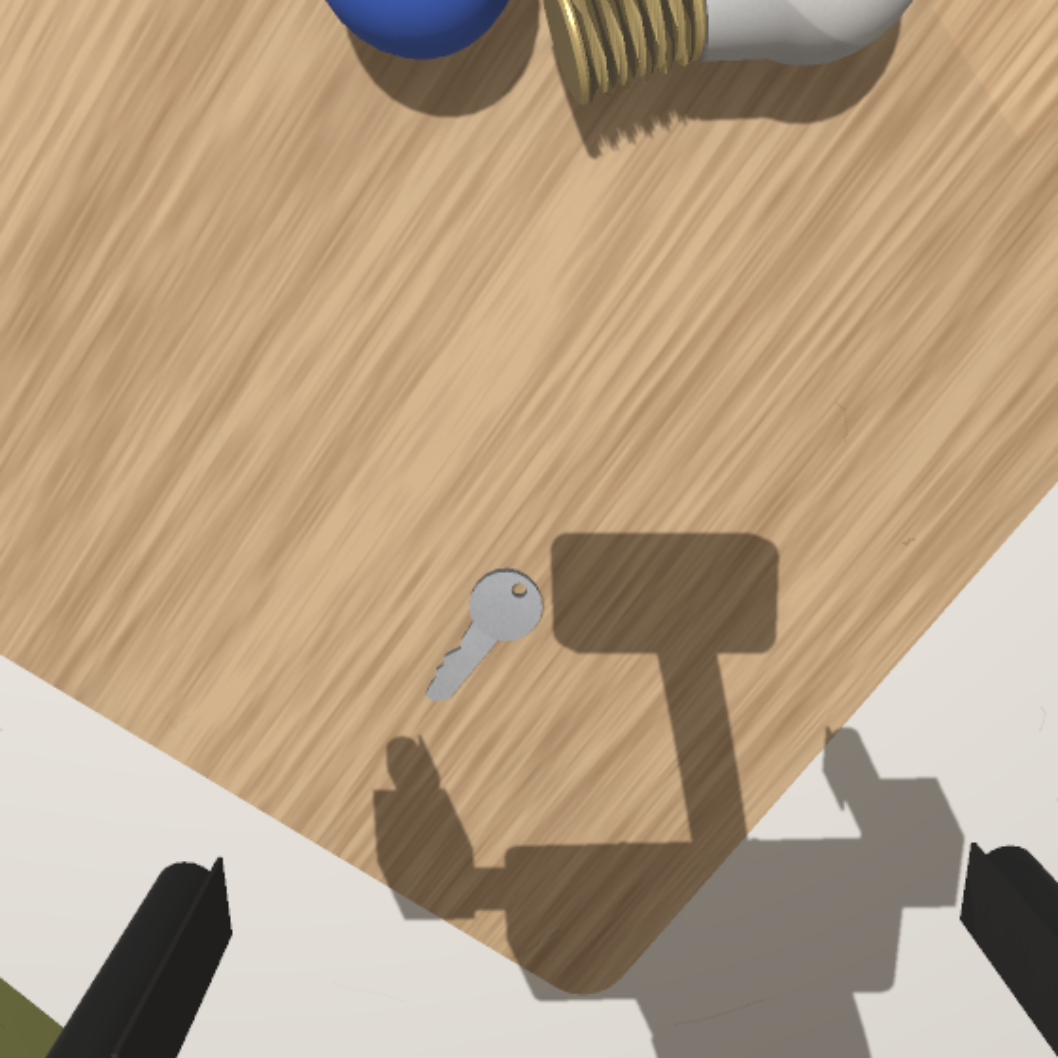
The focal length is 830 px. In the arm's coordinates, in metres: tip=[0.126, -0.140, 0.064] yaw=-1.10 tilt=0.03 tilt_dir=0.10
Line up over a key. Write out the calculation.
Key: pixel (488, 626)
Going straight down, the gripper lands at: (557, 631)
Error right in the picture ≈ -0.018 m
Error up in the picture ≈ 0.004 m
Picture right, in the arm's axes = (cos(yaw), sin(yaw)) = (cos(-1.10), sin(-1.10)) = (0.454, -0.891)
Picture up, in the arm's axes = (-sin(yaw), cos(yaw)) = (0.891, 0.454)
Move = error right × picture right + error up × picture up = -0.018 × (0.454, -0.891) + 0.004 × (0.891, 0.454) = (-0.005, 0.018) m
Goal = tip + move = (0.126, -0.140) + (-0.005, 0.018) = (0.121, -0.122) m
Length of the move = √((-0.005)² + 0.018²) = 0.019 m
Lined up before the move (within 0.02 m)? 0.019 < 0.02, so yes
